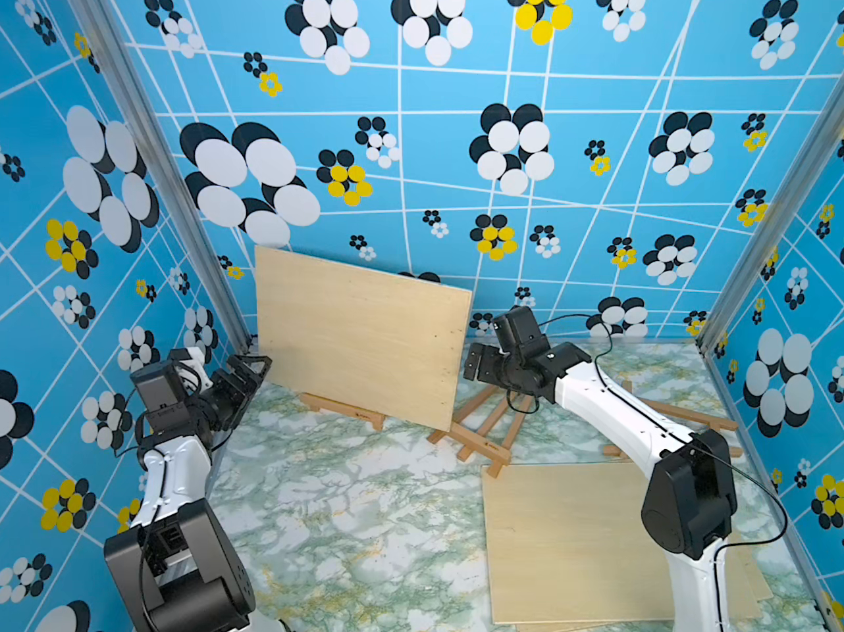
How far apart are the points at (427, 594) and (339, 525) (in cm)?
21.3
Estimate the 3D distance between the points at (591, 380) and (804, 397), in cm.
58.1
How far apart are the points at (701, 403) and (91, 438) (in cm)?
118.8
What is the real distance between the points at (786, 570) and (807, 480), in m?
0.185
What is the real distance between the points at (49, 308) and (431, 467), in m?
0.676
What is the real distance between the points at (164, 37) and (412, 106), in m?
0.400
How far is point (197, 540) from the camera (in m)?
0.458
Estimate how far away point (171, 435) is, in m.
0.631
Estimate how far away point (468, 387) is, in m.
1.141
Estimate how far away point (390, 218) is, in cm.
101.2
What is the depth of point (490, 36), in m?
0.779
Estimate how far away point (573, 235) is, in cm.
105.0
